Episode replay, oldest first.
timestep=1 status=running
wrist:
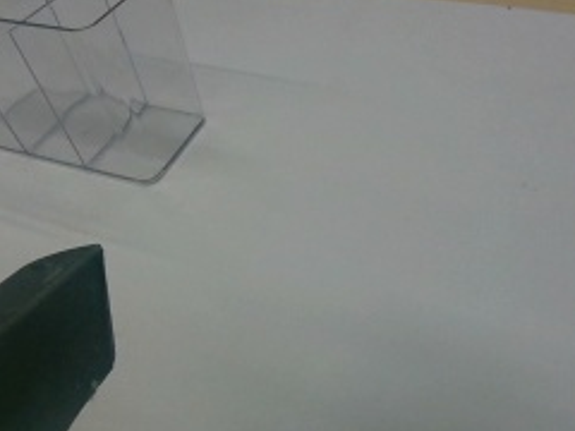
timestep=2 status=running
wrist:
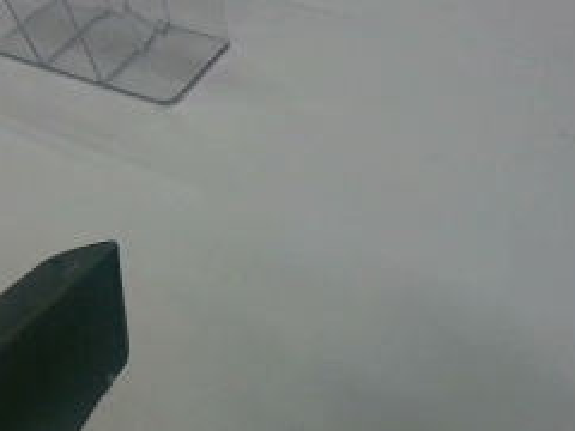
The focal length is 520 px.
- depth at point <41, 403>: 68 mm
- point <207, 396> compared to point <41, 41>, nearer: Point <207, 396>
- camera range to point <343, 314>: 182 mm
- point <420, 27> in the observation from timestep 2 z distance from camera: 283 mm
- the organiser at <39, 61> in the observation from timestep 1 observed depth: 225 mm
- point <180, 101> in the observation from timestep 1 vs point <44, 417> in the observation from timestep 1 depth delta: 210 mm
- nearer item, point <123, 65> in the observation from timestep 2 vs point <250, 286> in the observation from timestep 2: Point <250, 286> in the observation from timestep 2
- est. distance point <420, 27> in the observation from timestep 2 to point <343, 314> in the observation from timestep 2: 179 mm
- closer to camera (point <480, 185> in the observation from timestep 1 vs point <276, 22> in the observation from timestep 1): Point <480, 185> in the observation from timestep 1
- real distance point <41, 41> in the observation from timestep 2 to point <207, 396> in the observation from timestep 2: 199 mm
